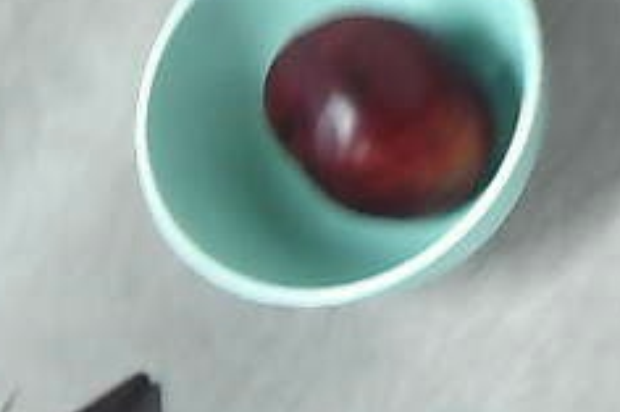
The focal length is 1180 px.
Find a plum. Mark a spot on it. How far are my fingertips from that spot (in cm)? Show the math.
Where the fingertips would meet: pixel (456, 409), depth ≈ 12.3 cm
Plum: pixel (369, 103), depth ≈ 31.6 cm
Forward = object depth − fingertip depth = 31.6 − 12.3 = 19.3 cm
Right of the fingertips ≈ -2.2 cm
Down from the fingertips ≈ -3.5 cm
Total distance = √(forward² + right² + down²) = √(19.3² + (-2.2)² + (-3.5)²) = 19.7 cm
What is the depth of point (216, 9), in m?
0.348
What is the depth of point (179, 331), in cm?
37.9
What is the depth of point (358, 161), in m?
0.319
